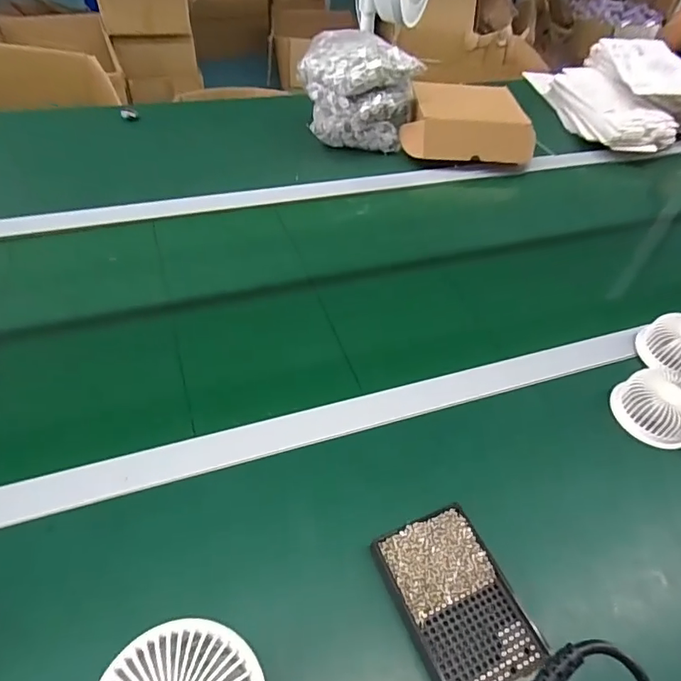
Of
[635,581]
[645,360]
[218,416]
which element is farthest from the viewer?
[645,360]

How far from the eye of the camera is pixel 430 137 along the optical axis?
88.8 cm

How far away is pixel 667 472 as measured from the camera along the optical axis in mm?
504

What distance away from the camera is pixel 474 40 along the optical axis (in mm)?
2035

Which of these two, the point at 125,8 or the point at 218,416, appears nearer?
the point at 218,416

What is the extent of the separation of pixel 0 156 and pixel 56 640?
878 millimetres

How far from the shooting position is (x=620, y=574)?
16.94 inches

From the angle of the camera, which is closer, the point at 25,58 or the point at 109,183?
the point at 109,183

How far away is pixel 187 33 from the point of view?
86.38 inches

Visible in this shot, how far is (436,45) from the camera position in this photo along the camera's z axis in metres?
1.996

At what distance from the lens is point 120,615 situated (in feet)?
1.221

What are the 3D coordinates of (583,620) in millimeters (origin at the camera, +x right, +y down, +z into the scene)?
(202, 233, 400)

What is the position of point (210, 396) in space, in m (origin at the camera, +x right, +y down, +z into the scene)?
(-0.142, 0.061, 0.539)

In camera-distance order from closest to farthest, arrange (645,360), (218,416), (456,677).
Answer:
(456,677), (218,416), (645,360)

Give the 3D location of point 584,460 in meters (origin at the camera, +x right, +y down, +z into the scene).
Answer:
(0.254, 0.126, 0.505)

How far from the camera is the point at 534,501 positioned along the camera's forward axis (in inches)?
18.57

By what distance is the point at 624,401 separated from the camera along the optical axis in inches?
21.39

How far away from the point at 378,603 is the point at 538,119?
3.747ft

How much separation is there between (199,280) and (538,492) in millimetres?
505

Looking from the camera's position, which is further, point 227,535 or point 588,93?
point 588,93

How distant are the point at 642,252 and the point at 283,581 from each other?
131.8cm

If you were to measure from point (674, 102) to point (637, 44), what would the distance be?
189 mm

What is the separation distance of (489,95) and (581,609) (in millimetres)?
950
